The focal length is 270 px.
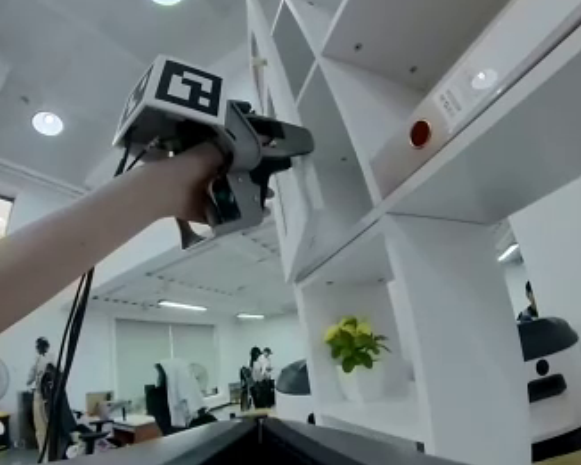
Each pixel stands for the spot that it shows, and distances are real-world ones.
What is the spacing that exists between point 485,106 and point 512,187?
15.4cm

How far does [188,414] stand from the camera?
123.7cm

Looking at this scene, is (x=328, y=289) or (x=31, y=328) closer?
(x=328, y=289)

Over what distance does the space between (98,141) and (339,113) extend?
5566mm

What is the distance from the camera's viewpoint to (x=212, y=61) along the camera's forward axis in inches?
147.37

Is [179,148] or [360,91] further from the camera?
[360,91]

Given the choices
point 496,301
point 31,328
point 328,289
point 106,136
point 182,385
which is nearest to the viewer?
point 496,301

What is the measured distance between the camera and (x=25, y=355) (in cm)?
290.8

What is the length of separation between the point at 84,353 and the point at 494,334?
226.47 inches

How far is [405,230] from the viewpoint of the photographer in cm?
30.9

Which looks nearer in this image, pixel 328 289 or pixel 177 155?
pixel 177 155

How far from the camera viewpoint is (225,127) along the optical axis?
0.697ft

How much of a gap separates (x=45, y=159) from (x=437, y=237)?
21.291ft

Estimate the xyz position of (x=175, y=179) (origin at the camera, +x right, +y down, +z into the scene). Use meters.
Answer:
(-0.096, -0.048, 0.219)

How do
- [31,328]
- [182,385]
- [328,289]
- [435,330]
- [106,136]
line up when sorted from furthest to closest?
[106,136], [31,328], [182,385], [328,289], [435,330]

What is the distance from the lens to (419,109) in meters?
0.26

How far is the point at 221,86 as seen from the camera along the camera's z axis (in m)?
0.23

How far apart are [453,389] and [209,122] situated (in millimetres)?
351

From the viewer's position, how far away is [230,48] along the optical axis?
3644 mm

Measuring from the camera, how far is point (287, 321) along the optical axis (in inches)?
229.11

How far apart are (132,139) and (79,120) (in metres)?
5.48

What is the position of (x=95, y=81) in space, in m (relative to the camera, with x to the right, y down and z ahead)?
(-2.944, -2.518, 3.487)

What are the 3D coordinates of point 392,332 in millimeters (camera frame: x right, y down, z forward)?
(223, 207, 535)
